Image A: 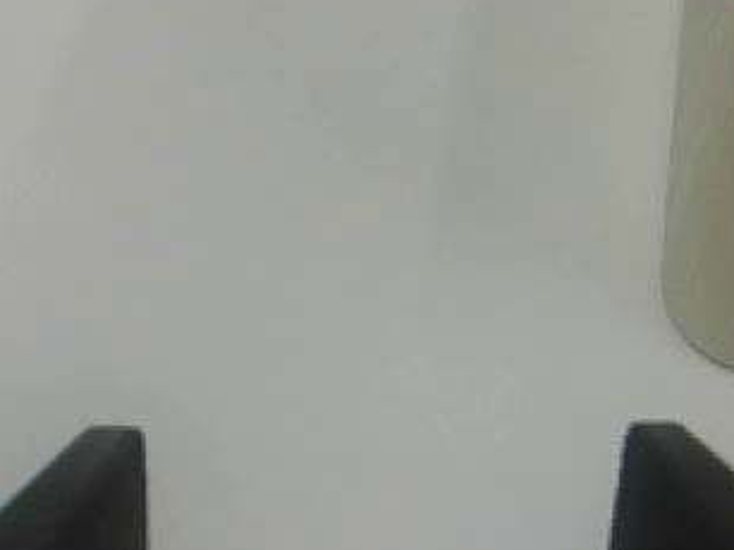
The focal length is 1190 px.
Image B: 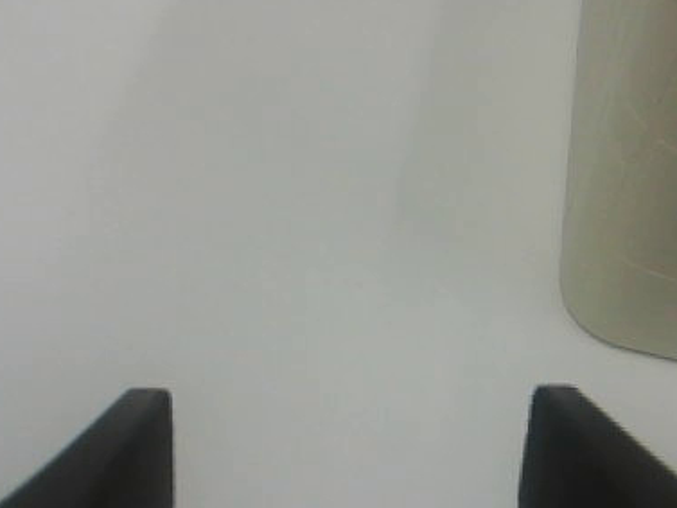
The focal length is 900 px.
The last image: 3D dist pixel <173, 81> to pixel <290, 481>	23.6 cm
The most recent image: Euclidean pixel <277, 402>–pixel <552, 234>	16.6 cm
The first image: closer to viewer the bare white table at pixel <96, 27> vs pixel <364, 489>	Pixel <364, 489>
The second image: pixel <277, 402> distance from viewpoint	39.0 cm
